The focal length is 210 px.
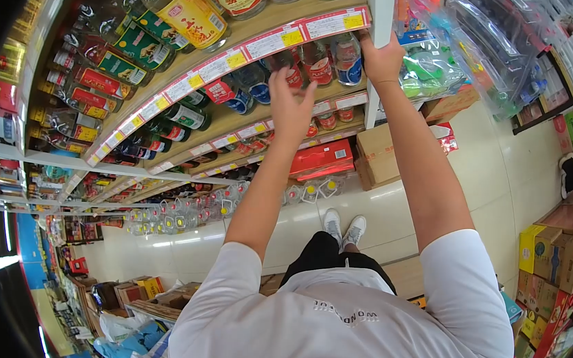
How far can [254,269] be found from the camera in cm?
34.0

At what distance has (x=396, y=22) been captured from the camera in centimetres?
34.8

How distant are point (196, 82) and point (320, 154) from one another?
0.70 meters

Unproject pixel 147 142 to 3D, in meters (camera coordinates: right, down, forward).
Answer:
(-0.518, -0.128, 0.651)

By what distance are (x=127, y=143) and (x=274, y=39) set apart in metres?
0.65

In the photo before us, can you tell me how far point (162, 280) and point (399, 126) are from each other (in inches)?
113.94

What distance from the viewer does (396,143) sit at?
31.4 centimetres

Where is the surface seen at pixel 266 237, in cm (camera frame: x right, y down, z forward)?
(-3.9, 11.4, 40.5)

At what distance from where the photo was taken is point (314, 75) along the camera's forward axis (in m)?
0.47

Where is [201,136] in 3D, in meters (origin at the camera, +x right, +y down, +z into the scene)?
(-0.287, -0.138, 0.656)

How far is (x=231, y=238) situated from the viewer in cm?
39.7

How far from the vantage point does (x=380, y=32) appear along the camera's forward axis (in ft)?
0.82

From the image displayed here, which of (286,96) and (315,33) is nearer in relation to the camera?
(315,33)

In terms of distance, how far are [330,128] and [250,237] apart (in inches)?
22.72

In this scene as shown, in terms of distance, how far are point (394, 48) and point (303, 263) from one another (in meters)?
0.78

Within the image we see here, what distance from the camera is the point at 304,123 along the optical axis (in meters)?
0.38

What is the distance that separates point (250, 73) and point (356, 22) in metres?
0.28

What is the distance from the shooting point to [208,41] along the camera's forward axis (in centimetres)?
25.8

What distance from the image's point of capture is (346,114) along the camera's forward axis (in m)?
0.72
